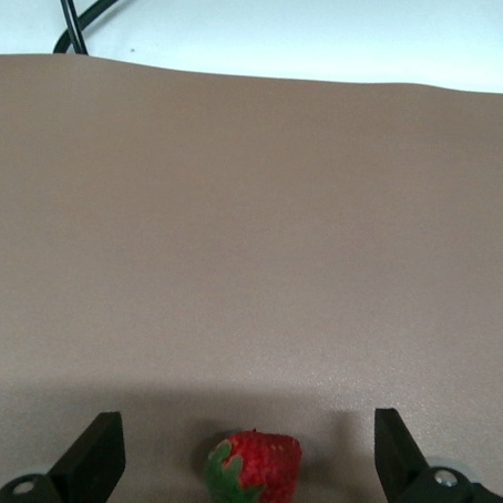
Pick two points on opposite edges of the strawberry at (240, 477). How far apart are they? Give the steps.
Physical span ≈ 3.1 cm
Edges: (205, 472), (294, 487)
Span in the image = √((294 − 205)² + (487 − 472)²) = 90 px
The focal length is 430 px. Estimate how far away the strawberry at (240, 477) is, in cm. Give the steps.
Depth = focal length × physical span ÷ span in the image = 430 × 3.1 ÷ 90 = 14.8 cm
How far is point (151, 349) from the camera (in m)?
0.18
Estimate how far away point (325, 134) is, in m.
0.22
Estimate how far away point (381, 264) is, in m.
0.19
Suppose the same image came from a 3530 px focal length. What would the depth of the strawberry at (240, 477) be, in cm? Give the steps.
Depth = focal length × physical span ÷ span in the image = 3530 × 3.1 ÷ 90 = 121.6 cm
